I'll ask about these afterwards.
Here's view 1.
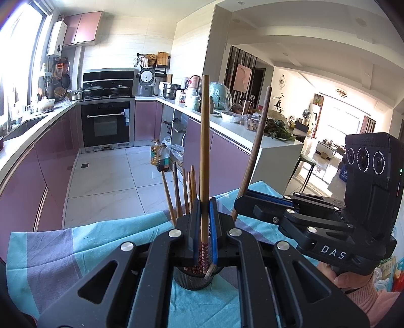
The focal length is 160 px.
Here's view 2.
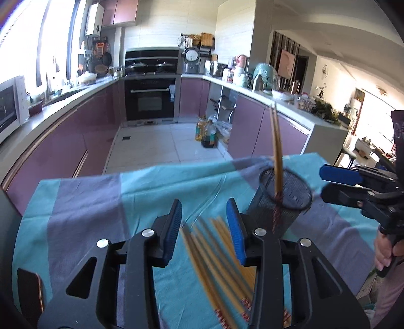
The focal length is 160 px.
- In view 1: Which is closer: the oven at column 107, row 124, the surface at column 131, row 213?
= surface at column 131, row 213
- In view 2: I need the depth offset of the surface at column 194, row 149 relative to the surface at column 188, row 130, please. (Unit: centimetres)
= -39
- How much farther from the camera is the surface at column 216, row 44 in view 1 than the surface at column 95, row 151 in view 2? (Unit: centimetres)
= 44
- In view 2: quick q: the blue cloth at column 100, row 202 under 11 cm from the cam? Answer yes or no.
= no
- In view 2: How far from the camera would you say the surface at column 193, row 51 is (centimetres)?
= 202
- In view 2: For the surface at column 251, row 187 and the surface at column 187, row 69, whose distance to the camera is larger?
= surface at column 187, row 69
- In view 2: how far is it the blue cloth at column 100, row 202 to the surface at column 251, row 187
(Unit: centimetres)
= 29
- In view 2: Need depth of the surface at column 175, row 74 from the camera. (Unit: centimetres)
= 192
